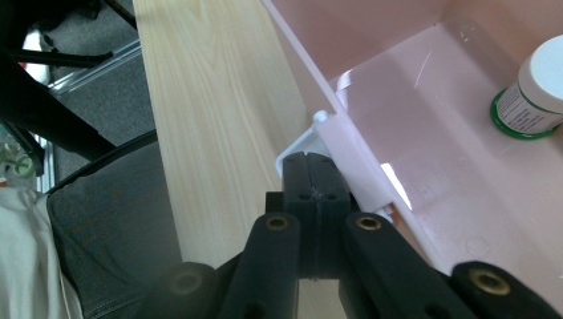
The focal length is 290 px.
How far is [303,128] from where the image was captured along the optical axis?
23.5 cm

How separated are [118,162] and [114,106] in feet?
3.098

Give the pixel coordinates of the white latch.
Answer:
(316, 141)

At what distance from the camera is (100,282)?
1.007 ft

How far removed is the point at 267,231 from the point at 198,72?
0.815 ft

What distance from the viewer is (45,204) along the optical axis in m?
0.347

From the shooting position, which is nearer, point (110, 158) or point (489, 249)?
point (489, 249)

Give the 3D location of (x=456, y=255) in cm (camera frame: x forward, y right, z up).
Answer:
(18.0, 11.0, -6.1)

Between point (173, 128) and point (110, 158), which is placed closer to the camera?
point (173, 128)

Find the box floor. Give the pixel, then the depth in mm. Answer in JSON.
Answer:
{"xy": [426, 152], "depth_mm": 203}

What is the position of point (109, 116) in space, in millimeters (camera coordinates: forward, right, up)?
(1153, -689, 172)

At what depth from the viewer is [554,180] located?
0.180 m

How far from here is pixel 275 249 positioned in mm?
62

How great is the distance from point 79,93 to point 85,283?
1.215 meters

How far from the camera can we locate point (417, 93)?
21.8 centimetres

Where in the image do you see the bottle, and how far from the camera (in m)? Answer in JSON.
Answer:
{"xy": [538, 89], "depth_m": 0.149}

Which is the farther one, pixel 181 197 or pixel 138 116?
pixel 138 116

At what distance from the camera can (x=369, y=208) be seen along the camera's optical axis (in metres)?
0.085

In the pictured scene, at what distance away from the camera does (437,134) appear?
0.205 metres

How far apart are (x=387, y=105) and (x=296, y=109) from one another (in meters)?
0.071
